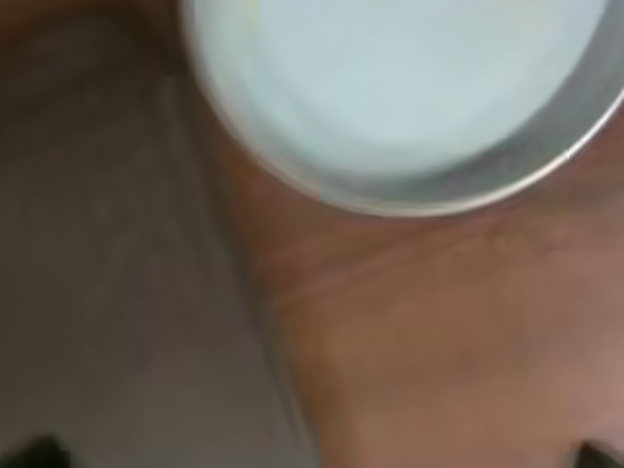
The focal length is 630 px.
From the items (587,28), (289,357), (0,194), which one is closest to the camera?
(587,28)

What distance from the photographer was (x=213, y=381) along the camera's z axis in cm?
32.9

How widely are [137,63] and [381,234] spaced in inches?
5.80

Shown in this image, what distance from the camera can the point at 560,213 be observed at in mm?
273

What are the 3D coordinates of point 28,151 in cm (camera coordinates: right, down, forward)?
(-15.1, -4.4, 33.7)

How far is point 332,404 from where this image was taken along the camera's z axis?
1.030ft

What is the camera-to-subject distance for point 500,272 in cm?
28.3

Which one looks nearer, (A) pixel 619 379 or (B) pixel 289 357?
(A) pixel 619 379

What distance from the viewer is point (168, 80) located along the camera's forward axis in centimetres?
31.1

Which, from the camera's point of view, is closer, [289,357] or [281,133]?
[281,133]

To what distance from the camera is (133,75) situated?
315 mm

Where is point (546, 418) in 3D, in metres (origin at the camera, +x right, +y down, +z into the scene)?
(0.107, 0.084, 0.287)

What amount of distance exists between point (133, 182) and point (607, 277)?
0.229m

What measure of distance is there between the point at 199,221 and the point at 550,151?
16.7cm

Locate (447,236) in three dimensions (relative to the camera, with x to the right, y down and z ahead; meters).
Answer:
(0.062, 0.001, 0.288)

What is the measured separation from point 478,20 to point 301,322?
16.0 centimetres

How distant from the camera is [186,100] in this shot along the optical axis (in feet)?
1.017

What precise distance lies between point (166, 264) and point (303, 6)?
5.65 inches

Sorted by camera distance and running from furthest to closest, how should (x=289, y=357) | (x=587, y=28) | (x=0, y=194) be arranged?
(x=0, y=194)
(x=289, y=357)
(x=587, y=28)

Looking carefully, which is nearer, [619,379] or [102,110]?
[619,379]

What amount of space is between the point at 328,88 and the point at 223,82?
4.7 centimetres

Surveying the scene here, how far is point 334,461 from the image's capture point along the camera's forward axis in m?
0.319

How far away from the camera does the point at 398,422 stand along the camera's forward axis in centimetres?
30.6
